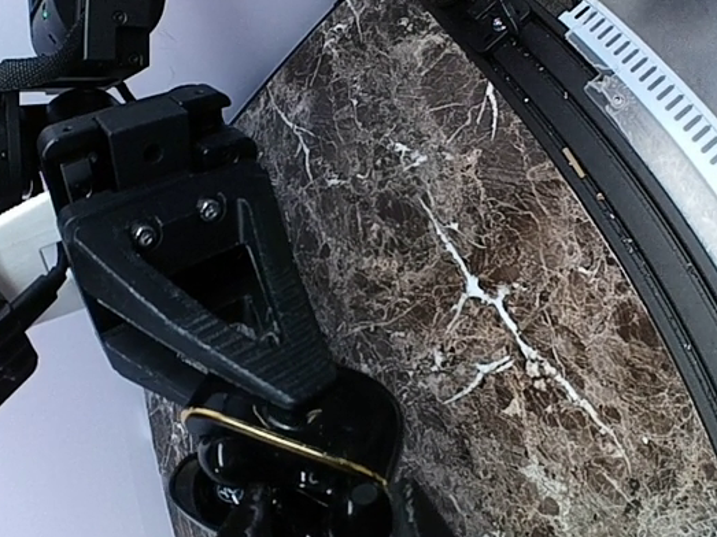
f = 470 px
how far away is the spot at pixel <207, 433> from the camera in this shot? 10.2 centimetres
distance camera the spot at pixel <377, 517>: 9.3 centimetres
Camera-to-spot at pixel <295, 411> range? 10.2 centimetres
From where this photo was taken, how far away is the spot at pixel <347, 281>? 47.4 centimetres
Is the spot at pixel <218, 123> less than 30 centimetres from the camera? yes
